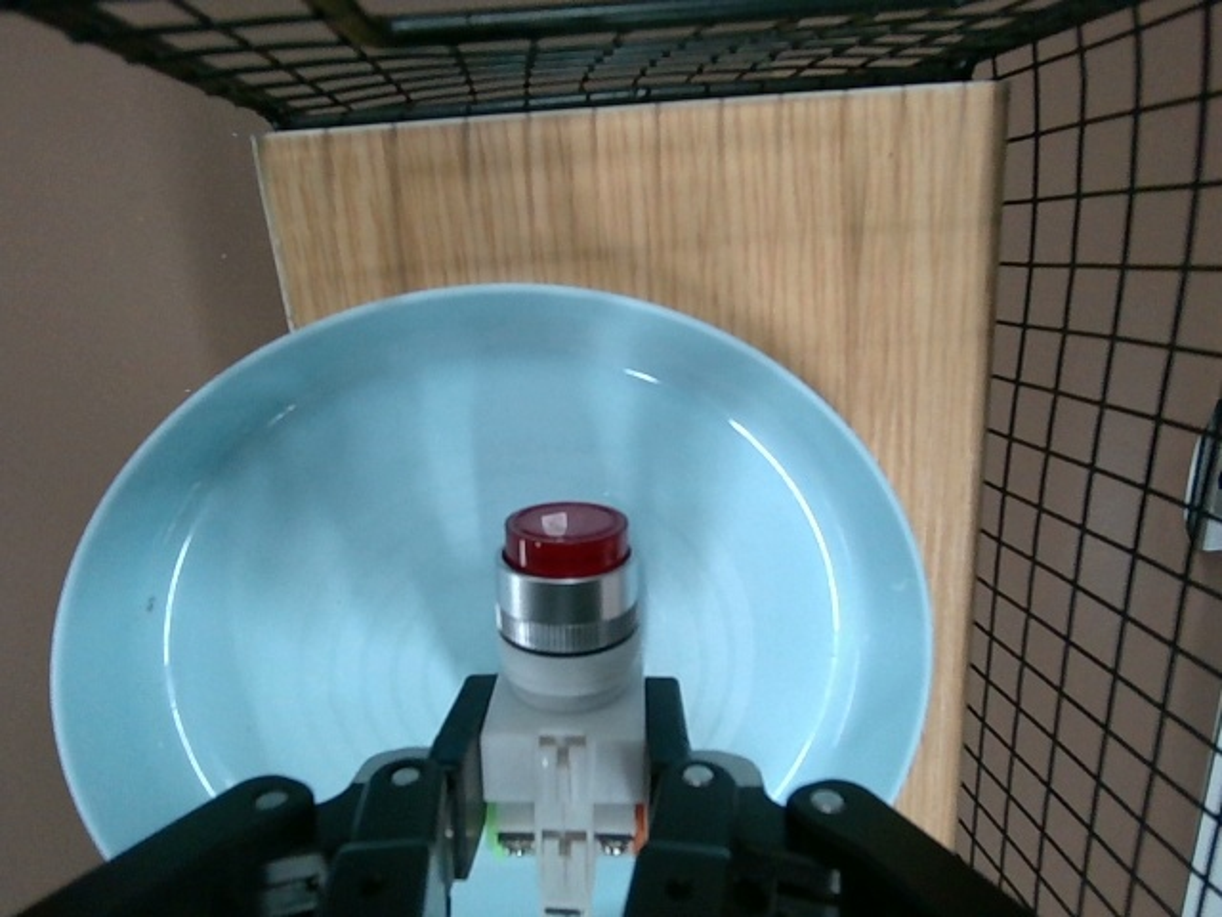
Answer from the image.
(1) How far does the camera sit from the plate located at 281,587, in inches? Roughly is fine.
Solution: 6 in
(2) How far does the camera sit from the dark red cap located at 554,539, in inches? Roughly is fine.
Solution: 5 in
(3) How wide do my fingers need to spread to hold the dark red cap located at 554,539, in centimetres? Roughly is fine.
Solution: 2 cm
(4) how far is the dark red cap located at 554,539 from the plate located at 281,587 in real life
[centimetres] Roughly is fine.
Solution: 7 cm
